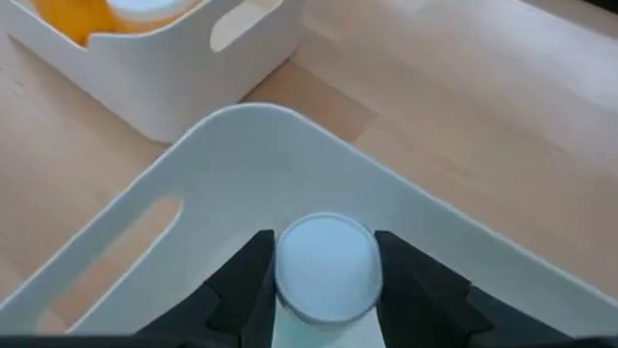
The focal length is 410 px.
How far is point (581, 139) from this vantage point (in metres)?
0.246

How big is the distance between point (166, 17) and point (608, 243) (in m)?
0.239

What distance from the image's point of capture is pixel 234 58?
207 mm

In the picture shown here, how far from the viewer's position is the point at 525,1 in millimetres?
315

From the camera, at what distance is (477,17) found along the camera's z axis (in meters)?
0.301

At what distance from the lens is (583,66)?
10.99 inches

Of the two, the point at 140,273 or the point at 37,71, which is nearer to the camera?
the point at 140,273

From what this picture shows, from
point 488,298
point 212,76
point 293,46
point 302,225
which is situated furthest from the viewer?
point 293,46

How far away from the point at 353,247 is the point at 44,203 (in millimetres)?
176

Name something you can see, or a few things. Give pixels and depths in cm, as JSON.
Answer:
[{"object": "white-capped bottle", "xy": [326, 265], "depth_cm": 9.8}]

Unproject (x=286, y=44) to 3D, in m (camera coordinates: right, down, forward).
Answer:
(-0.014, -0.077, 0.248)

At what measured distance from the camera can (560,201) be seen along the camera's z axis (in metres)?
0.222

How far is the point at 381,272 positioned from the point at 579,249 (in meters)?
0.162

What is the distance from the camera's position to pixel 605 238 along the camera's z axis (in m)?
0.212

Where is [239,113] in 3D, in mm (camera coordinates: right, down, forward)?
(-24, -21, 139)

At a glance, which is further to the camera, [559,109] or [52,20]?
[559,109]

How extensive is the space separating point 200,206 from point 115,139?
4.14 inches

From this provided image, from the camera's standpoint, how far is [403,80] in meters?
0.262
